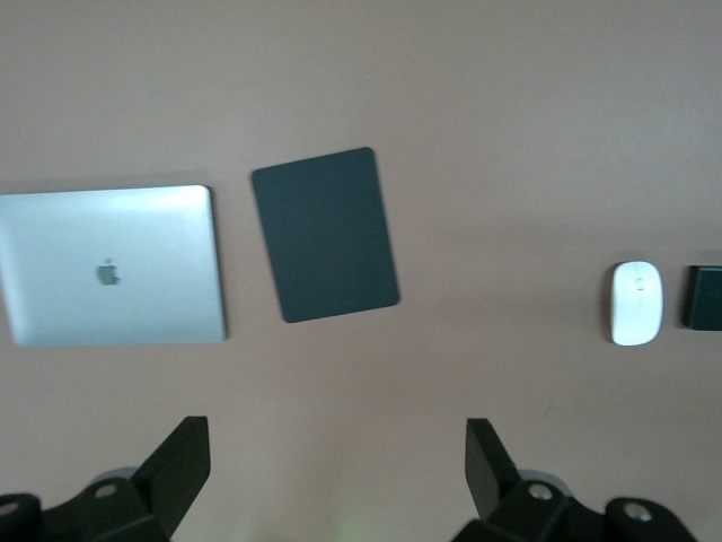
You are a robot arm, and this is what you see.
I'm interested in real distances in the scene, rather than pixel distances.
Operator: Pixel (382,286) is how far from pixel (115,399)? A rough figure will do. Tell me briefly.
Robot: About 424 mm, straight-line.
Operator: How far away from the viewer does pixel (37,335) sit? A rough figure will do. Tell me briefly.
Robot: Roughly 613 mm.
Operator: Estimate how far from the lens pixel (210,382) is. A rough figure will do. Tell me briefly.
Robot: It's 621 mm away.
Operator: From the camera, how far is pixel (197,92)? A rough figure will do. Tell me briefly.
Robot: The camera is 545 mm from pixel (197,92).
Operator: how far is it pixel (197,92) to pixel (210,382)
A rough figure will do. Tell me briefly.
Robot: Approximately 390 mm.
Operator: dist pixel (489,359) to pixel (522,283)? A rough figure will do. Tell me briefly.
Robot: Roughly 113 mm in a straight line.
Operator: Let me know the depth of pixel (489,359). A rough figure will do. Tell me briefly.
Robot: Around 599 mm.
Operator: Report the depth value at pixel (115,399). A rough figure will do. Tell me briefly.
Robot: Pixel (115,399) sits about 632 mm away.
